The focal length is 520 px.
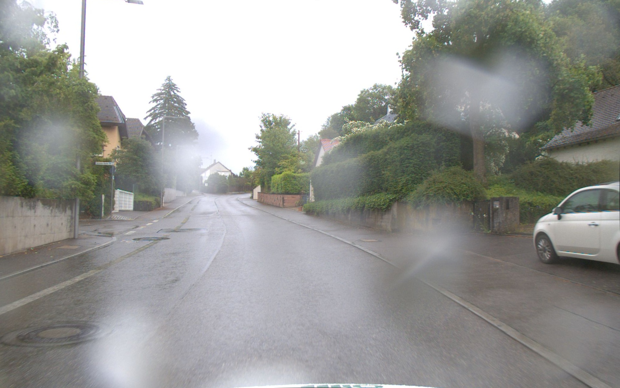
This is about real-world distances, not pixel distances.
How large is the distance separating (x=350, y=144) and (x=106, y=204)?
48.5 ft

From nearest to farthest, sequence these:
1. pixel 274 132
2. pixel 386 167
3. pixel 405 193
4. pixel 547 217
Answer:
pixel 547 217
pixel 405 193
pixel 386 167
pixel 274 132

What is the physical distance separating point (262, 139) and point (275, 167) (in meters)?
4.64

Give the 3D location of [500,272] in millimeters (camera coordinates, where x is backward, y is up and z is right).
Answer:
(-9212, -1369, 3269)

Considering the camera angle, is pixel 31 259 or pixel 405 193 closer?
pixel 31 259

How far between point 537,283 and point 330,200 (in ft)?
77.8

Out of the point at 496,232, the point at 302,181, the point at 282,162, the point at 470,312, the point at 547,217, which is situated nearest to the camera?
the point at 470,312

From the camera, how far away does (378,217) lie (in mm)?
22249

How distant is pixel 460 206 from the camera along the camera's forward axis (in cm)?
1764

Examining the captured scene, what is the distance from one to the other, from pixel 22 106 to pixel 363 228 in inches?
533

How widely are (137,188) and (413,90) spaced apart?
2953cm

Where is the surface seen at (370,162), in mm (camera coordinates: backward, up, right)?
(-24698, 1282, 2643)

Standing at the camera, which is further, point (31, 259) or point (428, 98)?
point (428, 98)

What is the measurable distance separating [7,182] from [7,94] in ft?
7.44

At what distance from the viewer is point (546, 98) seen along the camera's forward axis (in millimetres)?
22392

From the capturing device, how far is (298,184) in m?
52.4

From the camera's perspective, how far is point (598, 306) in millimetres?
6536

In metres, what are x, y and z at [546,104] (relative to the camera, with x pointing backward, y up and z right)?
(-22.39, 3.54, 9.95)

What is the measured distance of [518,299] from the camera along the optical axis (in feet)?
23.1

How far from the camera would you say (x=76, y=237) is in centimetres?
1770

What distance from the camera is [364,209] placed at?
2461 cm

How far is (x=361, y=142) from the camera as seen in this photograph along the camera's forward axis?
30.4 metres

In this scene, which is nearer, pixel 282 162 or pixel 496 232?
pixel 496 232
